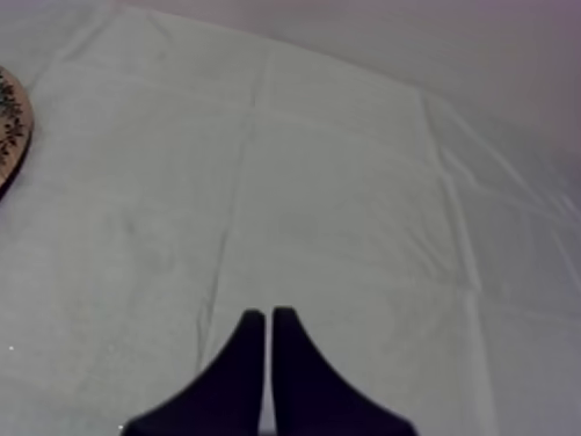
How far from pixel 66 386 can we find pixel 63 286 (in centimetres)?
7.3

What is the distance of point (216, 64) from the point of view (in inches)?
20.23

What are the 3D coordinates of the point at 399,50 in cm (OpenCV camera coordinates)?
(15.2, -23.4, 58.7)

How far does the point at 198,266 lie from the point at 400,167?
25.2 centimetres

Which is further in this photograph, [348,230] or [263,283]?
[348,230]

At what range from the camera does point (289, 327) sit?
0.095m

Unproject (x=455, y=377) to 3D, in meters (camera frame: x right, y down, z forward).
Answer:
(0.120, 0.116, 0.300)

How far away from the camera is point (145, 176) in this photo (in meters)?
0.362

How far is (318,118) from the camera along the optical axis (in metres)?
0.488

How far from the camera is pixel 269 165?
1.352 ft

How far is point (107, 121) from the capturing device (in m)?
0.399

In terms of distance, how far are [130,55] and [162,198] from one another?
23.9 cm

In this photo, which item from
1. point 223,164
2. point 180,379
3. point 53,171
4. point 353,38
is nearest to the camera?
point 180,379

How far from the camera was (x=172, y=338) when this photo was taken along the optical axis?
27.1 cm

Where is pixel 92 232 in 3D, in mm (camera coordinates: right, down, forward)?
(-146, 11, 310)

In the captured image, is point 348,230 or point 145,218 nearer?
point 145,218

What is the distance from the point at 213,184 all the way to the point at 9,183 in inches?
6.87

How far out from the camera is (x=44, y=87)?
1.341ft

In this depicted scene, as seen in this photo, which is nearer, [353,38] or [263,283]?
[263,283]

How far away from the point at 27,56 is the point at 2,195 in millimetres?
227

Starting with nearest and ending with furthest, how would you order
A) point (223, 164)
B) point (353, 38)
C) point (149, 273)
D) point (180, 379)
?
point (180, 379), point (149, 273), point (223, 164), point (353, 38)

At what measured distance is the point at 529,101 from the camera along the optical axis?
0.614 meters

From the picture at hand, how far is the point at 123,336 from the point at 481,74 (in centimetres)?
58.3
